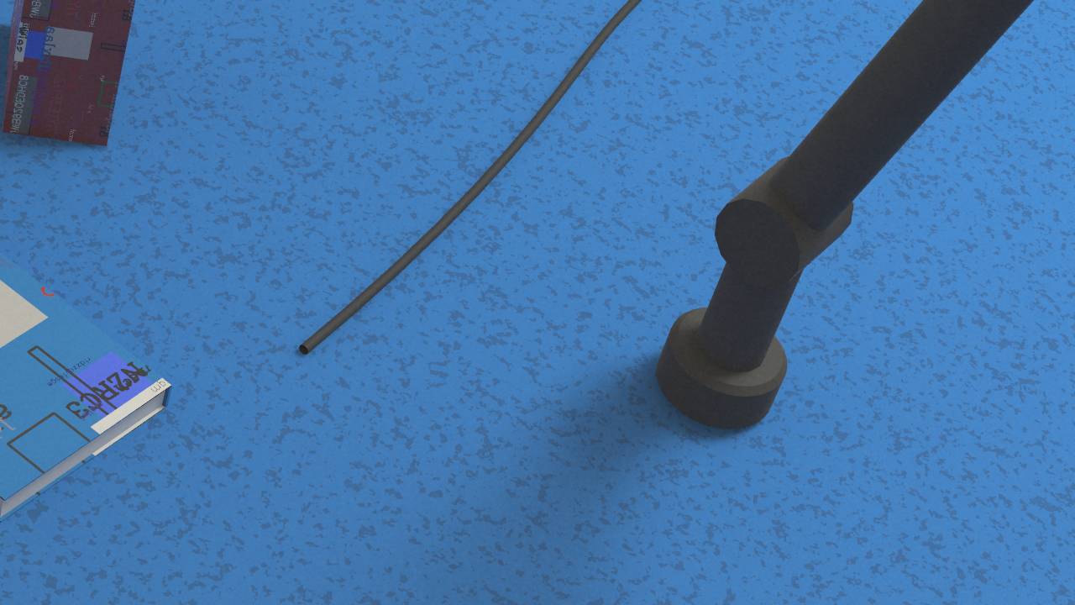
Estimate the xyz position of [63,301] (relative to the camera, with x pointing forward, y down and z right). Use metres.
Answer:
(1.519, -0.001, -0.254)

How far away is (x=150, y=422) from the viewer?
1.495 metres

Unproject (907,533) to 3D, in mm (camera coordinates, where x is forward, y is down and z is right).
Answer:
(1579, 129, 206)

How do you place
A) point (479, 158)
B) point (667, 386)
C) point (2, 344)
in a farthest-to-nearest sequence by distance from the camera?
point (479, 158) > point (667, 386) > point (2, 344)

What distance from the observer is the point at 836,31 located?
6.243 feet

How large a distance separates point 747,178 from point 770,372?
0.689 ft

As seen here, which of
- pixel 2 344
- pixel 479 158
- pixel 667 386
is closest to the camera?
pixel 2 344

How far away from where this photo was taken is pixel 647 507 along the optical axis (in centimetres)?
154.3

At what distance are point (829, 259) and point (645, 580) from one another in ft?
1.020

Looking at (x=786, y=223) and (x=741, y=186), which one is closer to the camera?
(x=786, y=223)

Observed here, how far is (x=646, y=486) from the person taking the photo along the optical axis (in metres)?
1.554

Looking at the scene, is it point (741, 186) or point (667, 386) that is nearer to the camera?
point (667, 386)

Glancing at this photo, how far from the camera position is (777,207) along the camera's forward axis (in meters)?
1.499

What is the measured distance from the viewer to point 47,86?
5.260ft

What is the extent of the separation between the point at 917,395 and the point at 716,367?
147 millimetres

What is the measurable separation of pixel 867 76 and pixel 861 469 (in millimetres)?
269

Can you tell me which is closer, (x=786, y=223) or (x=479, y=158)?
(x=786, y=223)

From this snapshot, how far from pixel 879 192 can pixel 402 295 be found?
0.349 meters

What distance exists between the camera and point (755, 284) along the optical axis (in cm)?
152.8

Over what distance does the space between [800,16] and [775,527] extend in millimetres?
472

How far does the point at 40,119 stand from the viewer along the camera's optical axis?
5.316 feet

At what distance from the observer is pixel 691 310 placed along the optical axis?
1.618 m

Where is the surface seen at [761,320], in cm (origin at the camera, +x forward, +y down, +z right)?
(155.9, 1.0, 12.3)
